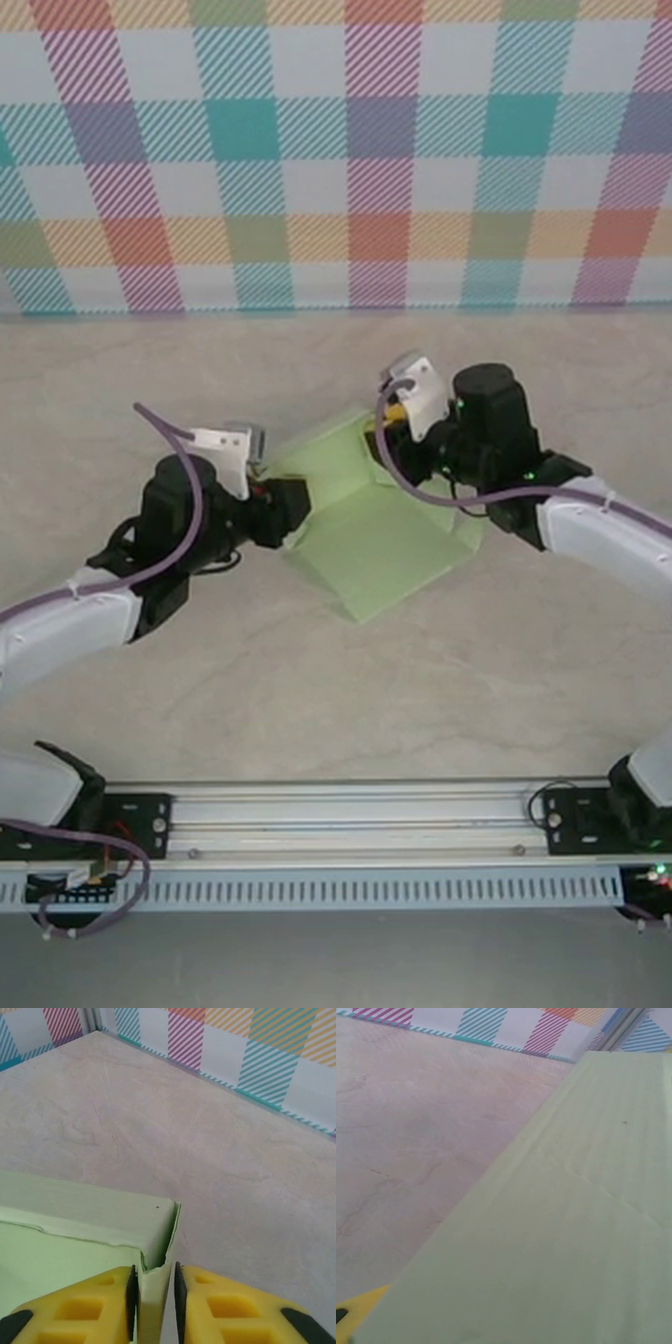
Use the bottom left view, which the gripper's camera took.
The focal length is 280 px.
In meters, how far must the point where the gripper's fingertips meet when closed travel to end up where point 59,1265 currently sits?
0.052

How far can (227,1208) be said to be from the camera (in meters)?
0.334

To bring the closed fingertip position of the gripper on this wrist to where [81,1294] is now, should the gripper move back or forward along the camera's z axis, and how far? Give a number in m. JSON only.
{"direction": "back", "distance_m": 0.023}

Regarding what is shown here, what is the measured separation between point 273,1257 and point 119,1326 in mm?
273

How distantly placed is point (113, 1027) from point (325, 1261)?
650 mm

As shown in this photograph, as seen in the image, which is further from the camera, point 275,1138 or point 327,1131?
point 327,1131

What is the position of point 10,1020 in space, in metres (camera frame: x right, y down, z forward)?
(-0.335, -0.330, 0.560)

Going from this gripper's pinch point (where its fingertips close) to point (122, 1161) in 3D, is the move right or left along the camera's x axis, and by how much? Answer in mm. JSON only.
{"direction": "left", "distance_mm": 59}

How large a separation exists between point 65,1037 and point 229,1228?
0.628 meters

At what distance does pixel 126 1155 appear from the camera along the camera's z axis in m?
0.391

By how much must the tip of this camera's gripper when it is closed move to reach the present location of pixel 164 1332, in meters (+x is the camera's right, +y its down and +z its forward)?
(0.001, 0.108, 0.157)

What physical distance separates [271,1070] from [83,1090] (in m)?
0.323

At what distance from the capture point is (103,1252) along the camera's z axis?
114mm

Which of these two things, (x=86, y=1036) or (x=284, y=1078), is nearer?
(x=284, y=1078)

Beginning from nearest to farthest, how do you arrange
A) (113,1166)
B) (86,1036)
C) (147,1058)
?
(113,1166)
(147,1058)
(86,1036)

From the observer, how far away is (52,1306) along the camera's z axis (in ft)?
0.207

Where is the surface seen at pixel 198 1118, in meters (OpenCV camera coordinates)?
(0.048, -0.092, 0.440)

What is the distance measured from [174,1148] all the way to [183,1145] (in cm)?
1.5

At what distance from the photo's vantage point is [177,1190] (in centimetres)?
35.1

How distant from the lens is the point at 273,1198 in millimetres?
343

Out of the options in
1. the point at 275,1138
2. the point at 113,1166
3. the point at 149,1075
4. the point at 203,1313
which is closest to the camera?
the point at 203,1313

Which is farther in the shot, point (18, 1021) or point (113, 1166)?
point (18, 1021)

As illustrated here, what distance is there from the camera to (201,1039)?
0.502 metres

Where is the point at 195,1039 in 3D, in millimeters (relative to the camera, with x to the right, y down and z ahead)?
(51, -252, 511)

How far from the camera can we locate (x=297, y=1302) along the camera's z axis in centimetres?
26.7

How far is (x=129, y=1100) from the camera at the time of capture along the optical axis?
473mm

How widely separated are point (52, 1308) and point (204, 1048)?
0.526 metres
